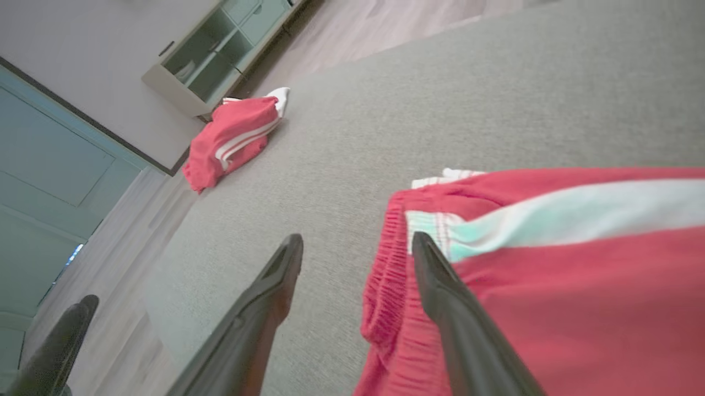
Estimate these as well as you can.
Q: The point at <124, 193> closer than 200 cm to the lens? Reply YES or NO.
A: NO
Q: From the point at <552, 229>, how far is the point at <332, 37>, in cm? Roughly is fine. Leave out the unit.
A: 190
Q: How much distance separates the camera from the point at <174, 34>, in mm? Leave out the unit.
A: 1765
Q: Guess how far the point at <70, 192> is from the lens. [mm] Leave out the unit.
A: 2194
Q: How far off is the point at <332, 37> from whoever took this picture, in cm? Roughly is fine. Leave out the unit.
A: 162
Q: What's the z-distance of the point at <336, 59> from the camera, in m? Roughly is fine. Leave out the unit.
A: 1.41
